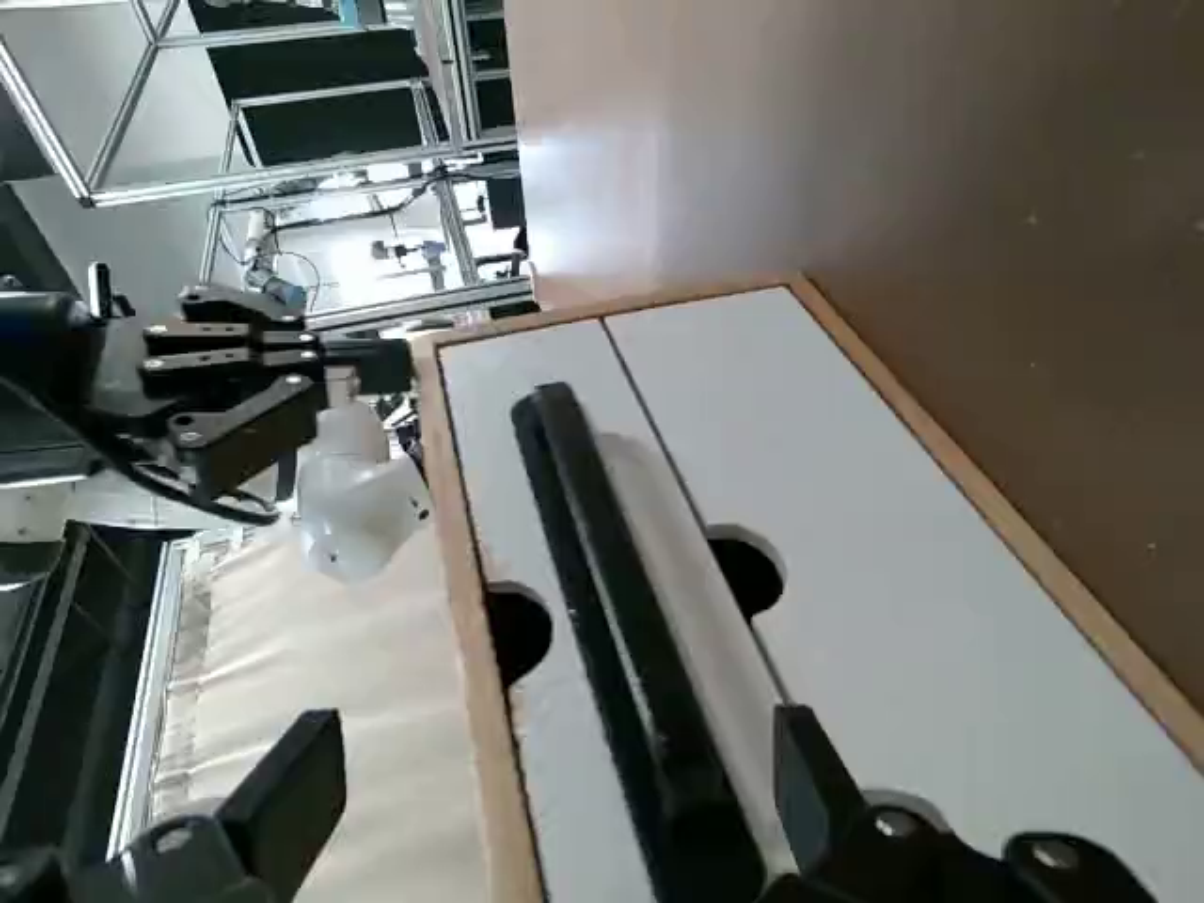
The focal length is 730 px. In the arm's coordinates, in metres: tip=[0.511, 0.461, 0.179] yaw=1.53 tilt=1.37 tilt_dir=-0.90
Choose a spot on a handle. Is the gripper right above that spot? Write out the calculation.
Handle: at (614, 619)
Going straight down, the gripper lands: right of the picture
Gap right in the picture ≈ -0.042 m
Gap up in the picture ≈ -0.043 m
Picture right, in the arm's axes = (cos(yaw), sin(yaw)) = (cos(1.53), sin(1.53)) = (0.041, 0.999)
Picture up, in the arm's axes = (-sin(yaw), cos(yaw)) = (-0.999, 0.041)
Move = gap right × picture right + gap up × picture up = -0.042 × (0.041, 0.999) + (-0.043) × (-0.999, 0.041) = (0.041, -0.044) m
Target = tip + move = (0.511, 0.461) + (0.041, -0.044) = (0.552, 0.417) m
Length of the move = √(0.041² + (-0.044)²) = 0.060 m
Lined up (within 0.02 m)? 0.060 ≥ 0.02, so no
